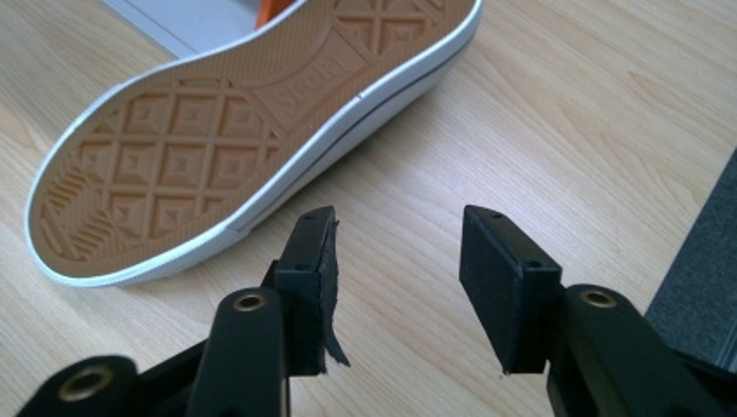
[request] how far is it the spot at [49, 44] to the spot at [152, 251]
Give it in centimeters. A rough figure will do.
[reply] That's roughly 19 centimeters.
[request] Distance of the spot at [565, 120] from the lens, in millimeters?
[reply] Approximately 246 millimeters.
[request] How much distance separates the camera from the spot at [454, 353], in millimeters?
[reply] Roughly 202 millimeters from the viewpoint.
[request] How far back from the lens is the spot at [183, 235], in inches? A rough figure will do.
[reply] 6 inches from the camera.
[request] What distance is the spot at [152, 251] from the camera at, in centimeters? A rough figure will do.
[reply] The spot at [152, 251] sits about 17 centimeters away.
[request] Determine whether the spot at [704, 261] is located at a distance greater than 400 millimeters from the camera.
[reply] yes
